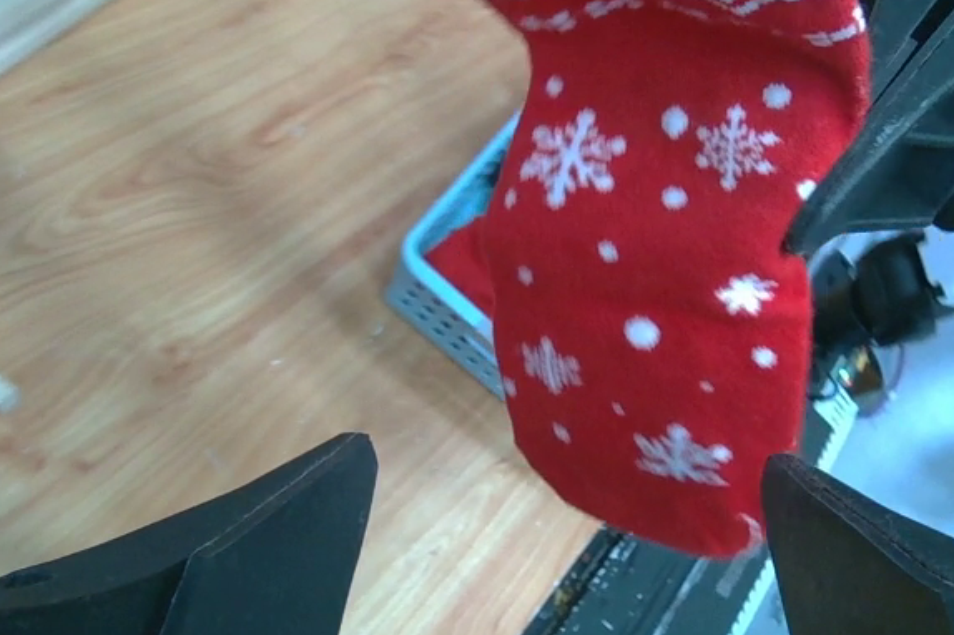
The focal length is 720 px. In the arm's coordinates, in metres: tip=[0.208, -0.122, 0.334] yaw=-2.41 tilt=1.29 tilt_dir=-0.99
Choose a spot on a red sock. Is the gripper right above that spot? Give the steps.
Red sock: at (697, 90)
Going straight down, the gripper lands at: (305, 578)
Gap right in the image ≈ 0.006 m
Gap up in the image ≈ 0.065 m
Image right, in the arm's axes = (cos(yaw), sin(yaw)) = (cos(-2.41), sin(-2.41)) = (-0.744, -0.668)
Image up, in the arm's axes = (-sin(yaw), cos(yaw)) = (0.668, -0.744)
Move = gap right × image right + gap up × image up = 0.006 × (-0.744, -0.668) + 0.065 × (0.668, -0.744) = (0.039, -0.052) m
Goal = tip + move = (0.208, -0.122) + (0.039, -0.052) = (0.247, -0.174) m
Distance to move = √(0.039² + (-0.052)²) = 0.065 m
Lined up (within 0.02 m)? 0.065 ≥ 0.02, so no
